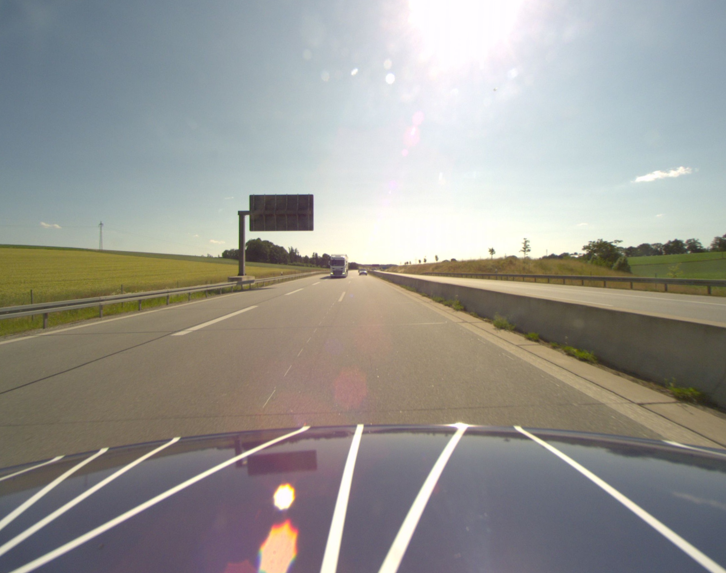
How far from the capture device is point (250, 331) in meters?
8.63

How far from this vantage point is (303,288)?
85.7ft

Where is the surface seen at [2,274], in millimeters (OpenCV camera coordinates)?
(-47773, -1613, 40108)

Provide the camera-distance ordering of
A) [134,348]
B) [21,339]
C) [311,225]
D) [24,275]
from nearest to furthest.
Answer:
[134,348], [21,339], [311,225], [24,275]

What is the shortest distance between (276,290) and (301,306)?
11.4 metres

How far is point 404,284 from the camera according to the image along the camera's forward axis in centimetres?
2495

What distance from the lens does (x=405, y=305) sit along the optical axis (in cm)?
1314

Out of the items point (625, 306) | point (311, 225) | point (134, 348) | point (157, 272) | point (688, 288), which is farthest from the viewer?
point (157, 272)

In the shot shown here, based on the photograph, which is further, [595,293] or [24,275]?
[24,275]

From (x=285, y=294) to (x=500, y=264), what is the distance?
39.2 meters

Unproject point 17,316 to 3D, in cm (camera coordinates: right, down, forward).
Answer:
(-958, 81, 844)

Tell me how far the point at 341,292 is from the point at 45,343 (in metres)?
14.5

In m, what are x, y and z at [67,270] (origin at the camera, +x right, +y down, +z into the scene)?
(-50.81, -2.77, 52.04)

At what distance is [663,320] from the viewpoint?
9.41 meters

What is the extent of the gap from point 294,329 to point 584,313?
10003 mm

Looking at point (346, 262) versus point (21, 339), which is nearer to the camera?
point (21, 339)

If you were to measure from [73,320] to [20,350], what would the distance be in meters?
5.88

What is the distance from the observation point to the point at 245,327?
909 centimetres

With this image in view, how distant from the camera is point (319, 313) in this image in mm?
11457

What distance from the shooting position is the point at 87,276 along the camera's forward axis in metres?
42.6

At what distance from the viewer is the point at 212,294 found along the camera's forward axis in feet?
76.3

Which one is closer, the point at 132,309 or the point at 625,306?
the point at 625,306

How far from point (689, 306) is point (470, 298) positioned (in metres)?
8.98
